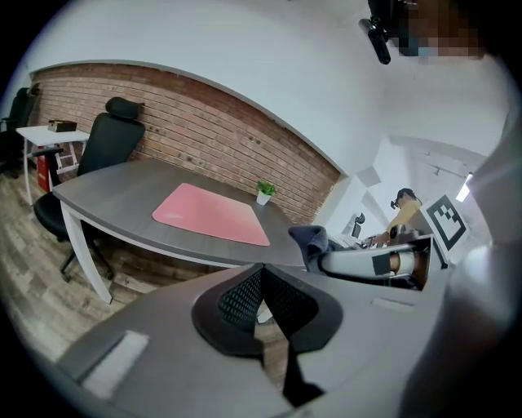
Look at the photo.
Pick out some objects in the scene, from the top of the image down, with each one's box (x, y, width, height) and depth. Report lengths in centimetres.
- potted green plant: [256, 180, 20, 26]; 95.8 cm
- pink desk mat: [153, 183, 117, 63]; 45.5 cm
- black office chair: [352, 213, 13, 25]; 167.5 cm
- dark gray cloth: [288, 225, 57, 50]; 11.7 cm
- white desk: [329, 233, 32, 15]; 113.5 cm

